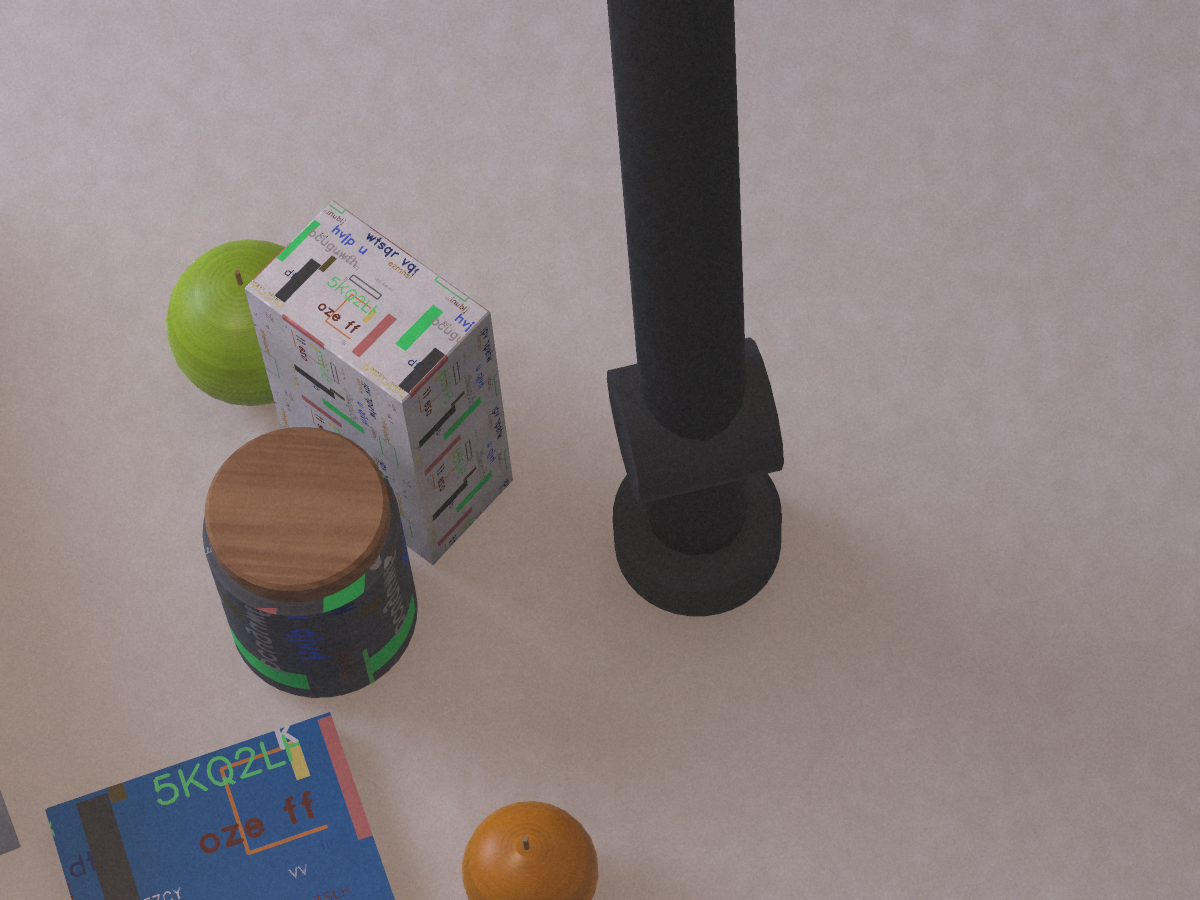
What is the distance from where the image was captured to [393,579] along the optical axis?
1.434 meters

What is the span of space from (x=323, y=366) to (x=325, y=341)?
0.022m

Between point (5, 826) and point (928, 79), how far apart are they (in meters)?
0.590

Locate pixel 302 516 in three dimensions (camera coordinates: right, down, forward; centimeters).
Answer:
(-12.9, 2.9, 140.8)

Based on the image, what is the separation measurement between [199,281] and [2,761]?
0.239 m

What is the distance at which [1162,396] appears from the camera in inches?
61.01

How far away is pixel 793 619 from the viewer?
1.502 meters

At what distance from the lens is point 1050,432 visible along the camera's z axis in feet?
5.062

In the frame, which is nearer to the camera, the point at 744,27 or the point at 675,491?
the point at 675,491

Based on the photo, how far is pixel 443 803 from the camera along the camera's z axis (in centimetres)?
146.6

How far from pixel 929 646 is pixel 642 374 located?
222mm

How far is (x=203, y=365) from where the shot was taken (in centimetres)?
151.7

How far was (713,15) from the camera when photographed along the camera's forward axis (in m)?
1.157

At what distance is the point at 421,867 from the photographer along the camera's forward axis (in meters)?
1.453

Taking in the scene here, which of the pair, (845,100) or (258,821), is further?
(845,100)

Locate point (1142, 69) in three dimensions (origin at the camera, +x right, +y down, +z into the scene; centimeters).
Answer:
(27.3, -19.1, 163.7)

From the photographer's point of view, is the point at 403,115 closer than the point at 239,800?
No
